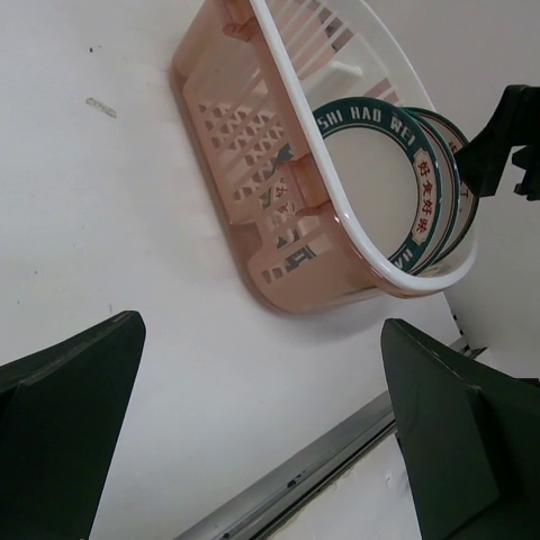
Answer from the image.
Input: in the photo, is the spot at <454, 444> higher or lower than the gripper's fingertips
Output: Lower
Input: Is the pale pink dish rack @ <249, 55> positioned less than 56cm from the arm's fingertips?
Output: Yep
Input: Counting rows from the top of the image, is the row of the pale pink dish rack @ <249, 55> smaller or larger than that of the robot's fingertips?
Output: Smaller
